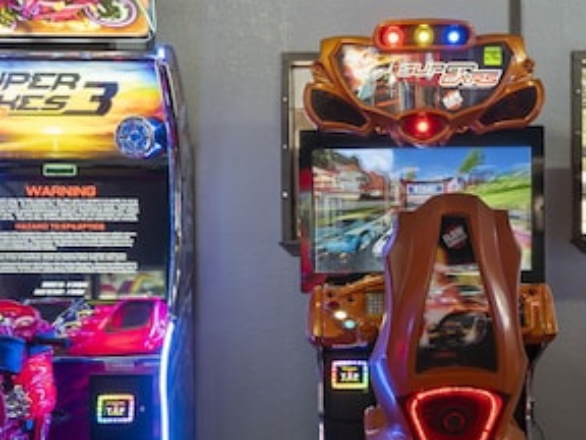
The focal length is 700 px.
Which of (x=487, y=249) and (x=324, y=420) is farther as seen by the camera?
(x=324, y=420)

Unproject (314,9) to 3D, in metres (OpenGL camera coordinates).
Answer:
(0.12, 1.11, -3.80)

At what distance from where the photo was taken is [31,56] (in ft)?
10.1

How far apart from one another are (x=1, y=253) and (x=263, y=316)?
1.30 m

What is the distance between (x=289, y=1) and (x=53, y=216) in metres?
1.66

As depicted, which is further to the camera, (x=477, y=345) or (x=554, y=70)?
(x=554, y=70)

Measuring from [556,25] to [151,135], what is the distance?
221cm

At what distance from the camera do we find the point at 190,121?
3.82 meters

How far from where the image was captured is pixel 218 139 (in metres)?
3.81

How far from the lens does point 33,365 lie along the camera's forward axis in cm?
280

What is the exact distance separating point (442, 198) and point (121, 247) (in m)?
1.61

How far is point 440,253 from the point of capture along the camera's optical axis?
2178 mm

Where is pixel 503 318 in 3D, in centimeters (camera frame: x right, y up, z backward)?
(65, -30, -209)

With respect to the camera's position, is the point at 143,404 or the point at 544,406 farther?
the point at 544,406

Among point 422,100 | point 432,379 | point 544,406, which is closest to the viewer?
point 432,379

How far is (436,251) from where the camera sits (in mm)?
2162

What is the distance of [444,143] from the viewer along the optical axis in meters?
2.96

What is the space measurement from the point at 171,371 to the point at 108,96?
3.99ft

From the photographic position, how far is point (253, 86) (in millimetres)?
3815

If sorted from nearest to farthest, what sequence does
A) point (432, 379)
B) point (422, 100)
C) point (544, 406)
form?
point (432, 379)
point (422, 100)
point (544, 406)

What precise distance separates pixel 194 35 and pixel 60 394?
6.38 ft

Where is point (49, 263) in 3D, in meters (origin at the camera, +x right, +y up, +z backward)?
(-1.06, -0.20, -3.21)

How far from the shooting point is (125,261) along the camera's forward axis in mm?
3219
